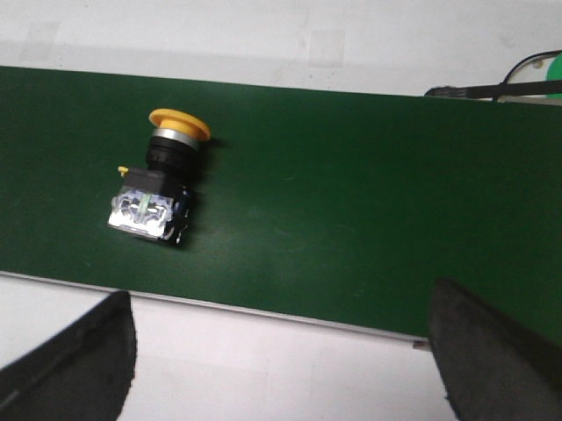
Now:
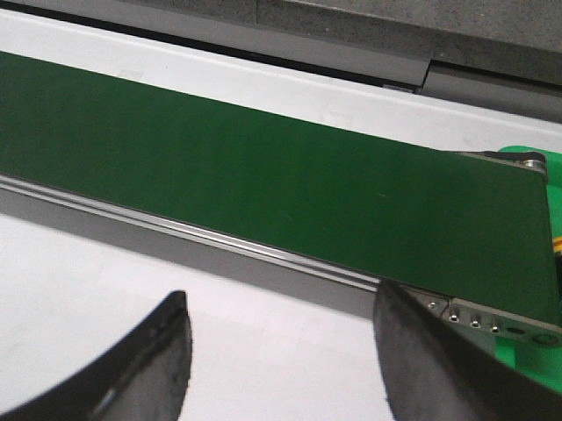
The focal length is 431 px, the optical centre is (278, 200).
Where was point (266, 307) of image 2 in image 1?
[268, 342]
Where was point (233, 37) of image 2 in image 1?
out of view
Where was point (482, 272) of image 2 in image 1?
[543, 299]
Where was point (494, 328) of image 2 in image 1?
hidden
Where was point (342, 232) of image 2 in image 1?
[344, 267]
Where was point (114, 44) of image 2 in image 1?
out of view
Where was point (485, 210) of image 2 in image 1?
[543, 192]
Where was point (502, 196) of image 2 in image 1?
out of view
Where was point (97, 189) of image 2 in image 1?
[17, 259]
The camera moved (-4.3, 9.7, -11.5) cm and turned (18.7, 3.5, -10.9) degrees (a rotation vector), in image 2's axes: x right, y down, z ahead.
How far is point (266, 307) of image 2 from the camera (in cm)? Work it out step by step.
Same point in image 1: (268, 342)
Lens distortion: small
With the camera's turn undone = (268, 342) rotated by (-18.7, -3.5, 10.9) degrees = (190, 516)
Disparity in y = 516 - 307 = 209 px
Pixels from centre = 516 - 200 = 316 px
Depth = (focal length * move down - pixels from centre * move ahead) / disparity = (431 * 9.7 - 316 * (-11.5)) / 209 = (4180.7 - (-3634)) / 209 = 7814.7 / 209 = 37.4 cm
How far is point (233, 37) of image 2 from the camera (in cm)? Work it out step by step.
Same point in image 1: out of view, so can't triangulate
Estimated depth: about 58.8 cm
